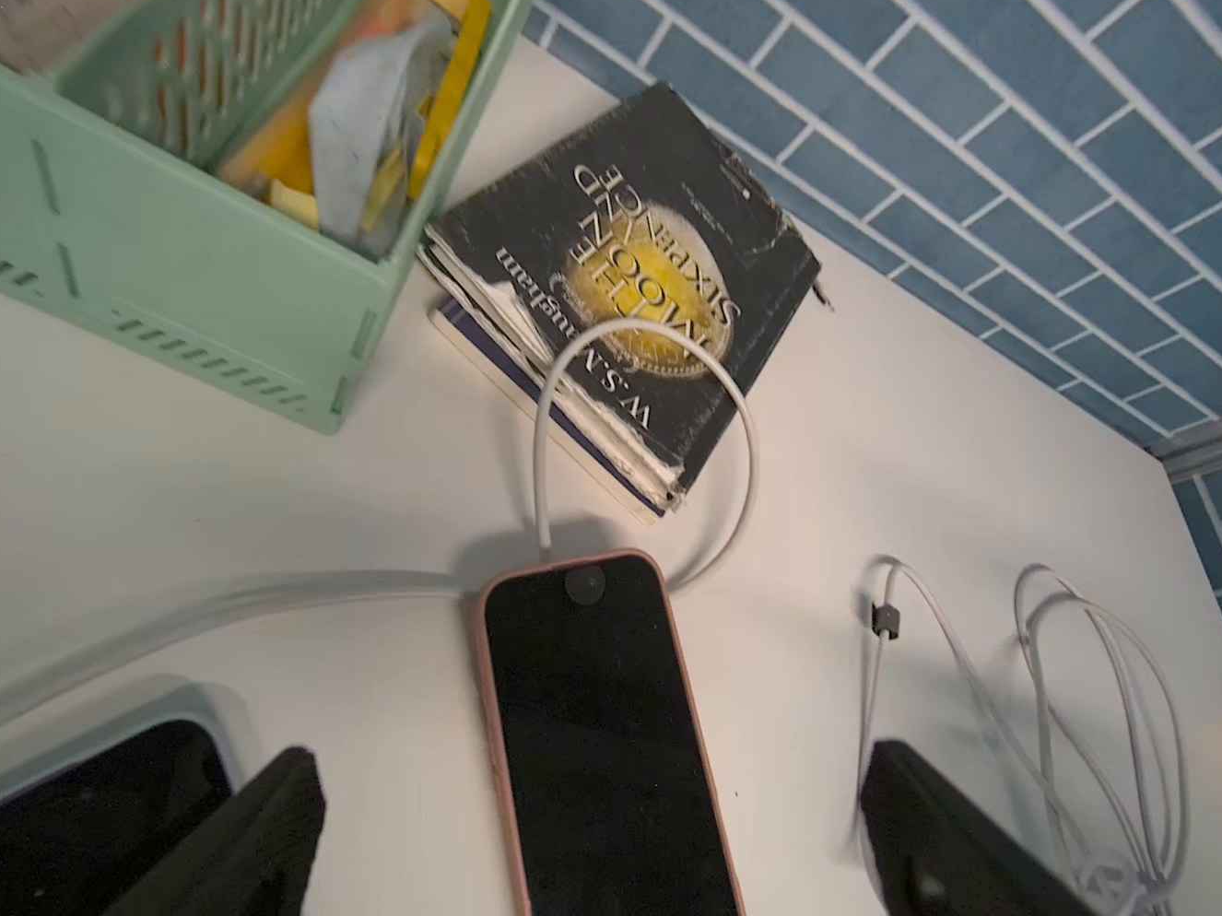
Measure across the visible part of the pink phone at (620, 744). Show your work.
Real size ≈ 7.0 cm
Opposite edges: (494, 767), (698, 730)
Size in pixels = √((698 - 494)² + (767 - 730)²) = 207 px
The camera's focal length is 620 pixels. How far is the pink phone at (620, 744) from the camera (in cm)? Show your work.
Depth = focal length × real size / size in pixels = 620 × 7.0 / 207 = 21.0 cm
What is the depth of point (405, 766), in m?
0.193
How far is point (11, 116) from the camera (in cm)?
13.8
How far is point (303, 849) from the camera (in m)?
0.087
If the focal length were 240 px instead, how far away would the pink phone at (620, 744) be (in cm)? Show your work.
Depth = focal length × real size / size in pixels = 240 × 7.0 / 207 = 8.1 cm
